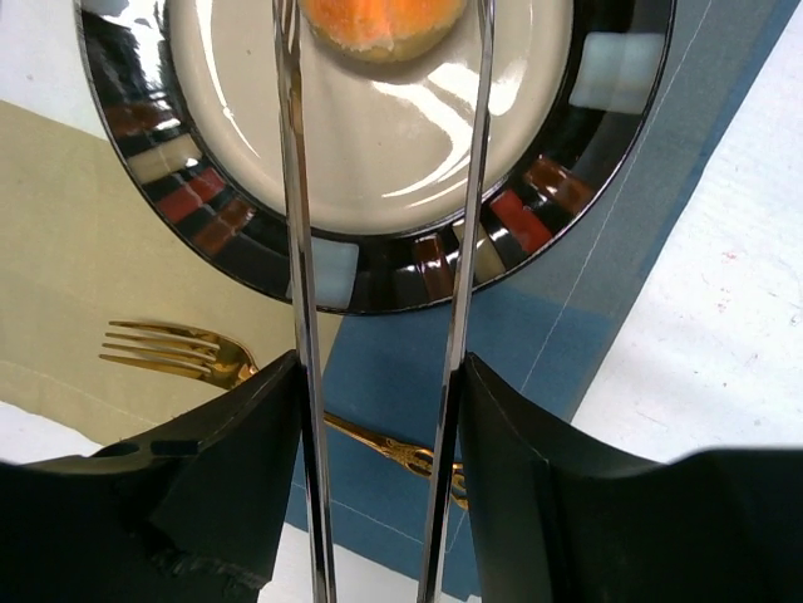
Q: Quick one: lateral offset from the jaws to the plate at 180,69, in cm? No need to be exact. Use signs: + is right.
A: -9
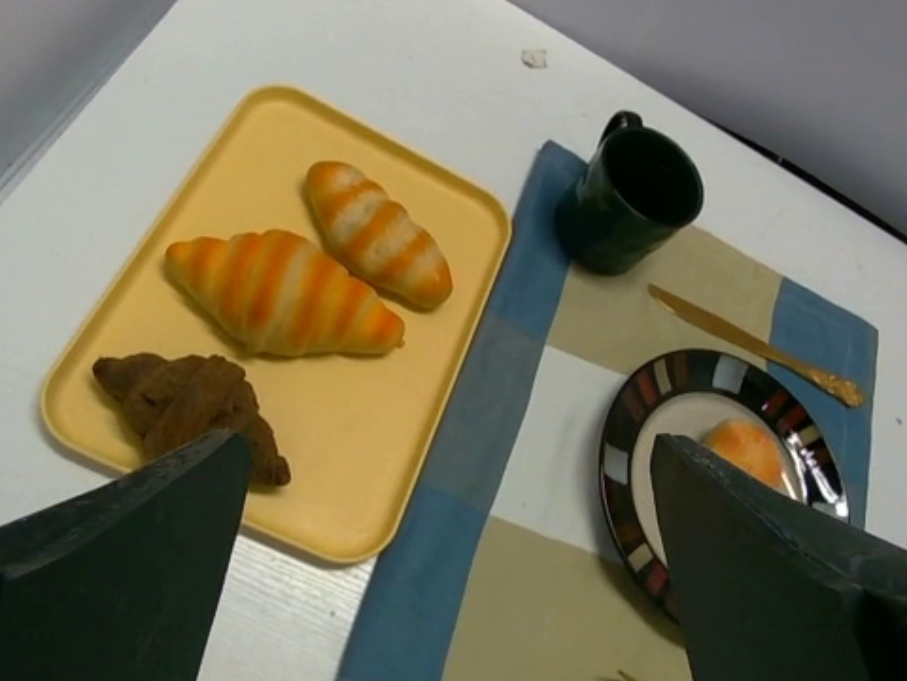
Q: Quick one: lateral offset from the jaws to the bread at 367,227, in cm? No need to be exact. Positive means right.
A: -7
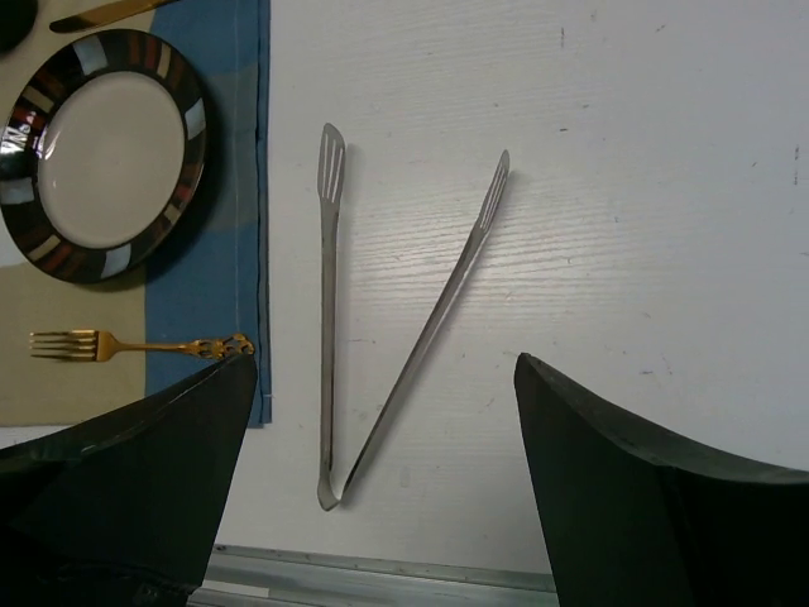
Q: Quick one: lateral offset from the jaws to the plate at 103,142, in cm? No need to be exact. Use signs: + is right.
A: -27
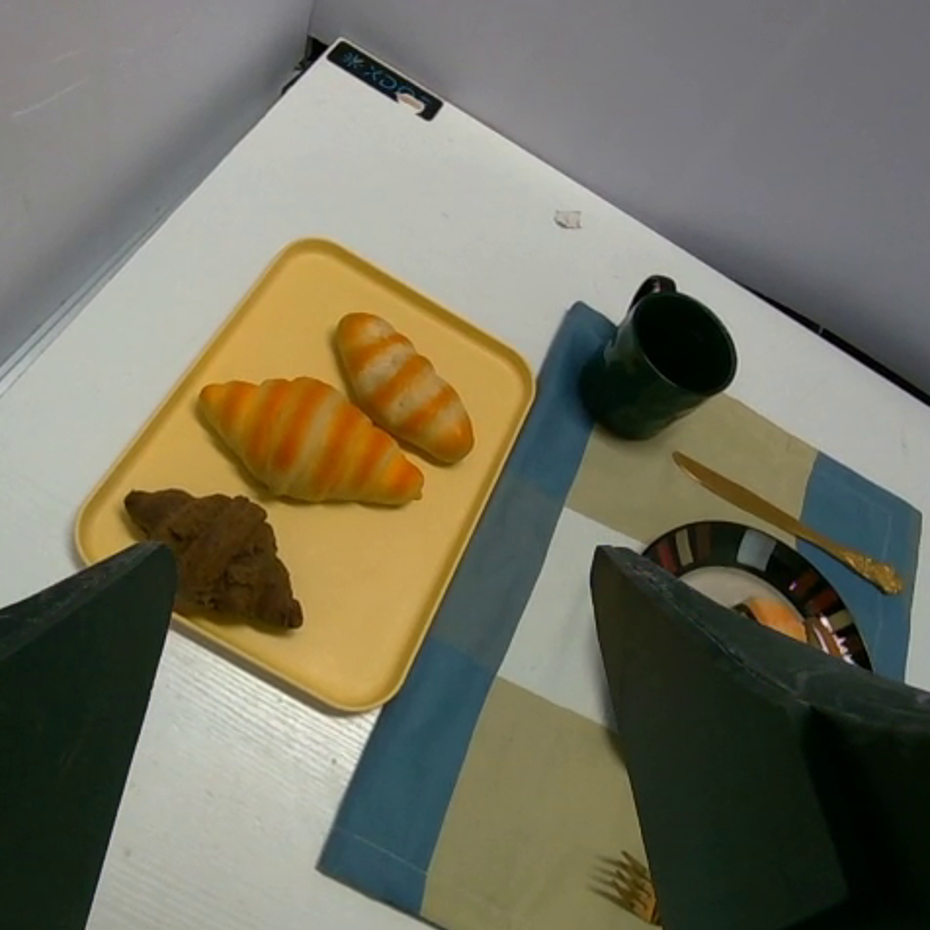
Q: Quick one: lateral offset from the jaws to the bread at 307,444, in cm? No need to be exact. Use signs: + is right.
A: -6
